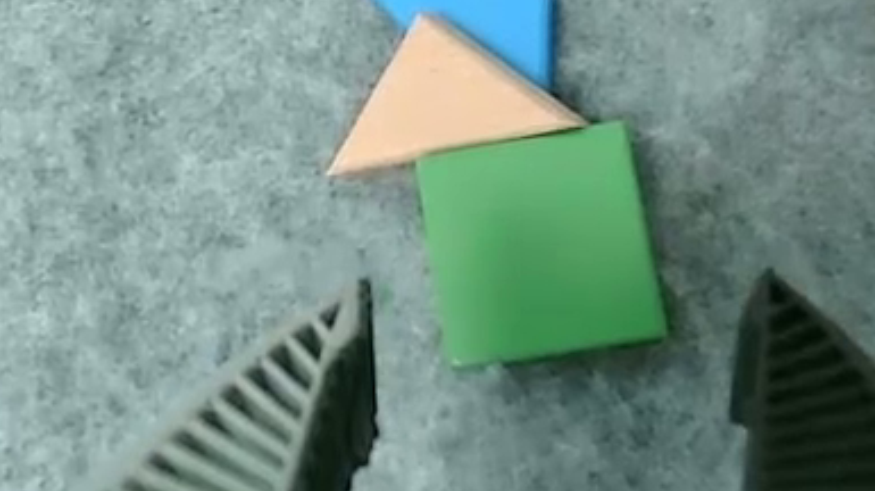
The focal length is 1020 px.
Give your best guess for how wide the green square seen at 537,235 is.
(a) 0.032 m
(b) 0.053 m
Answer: (a)
